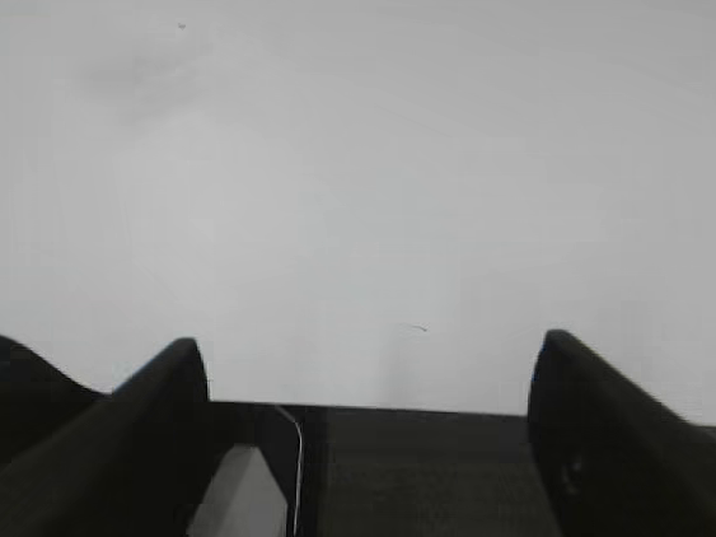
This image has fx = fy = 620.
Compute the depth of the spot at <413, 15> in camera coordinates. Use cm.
28.5cm
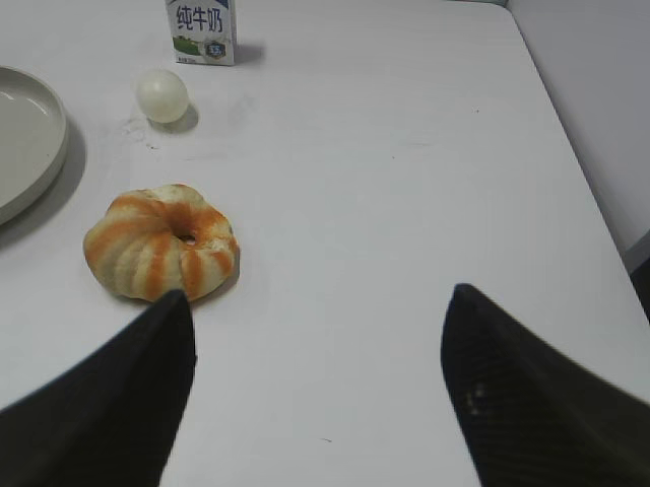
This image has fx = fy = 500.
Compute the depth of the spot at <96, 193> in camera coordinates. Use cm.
42.9cm
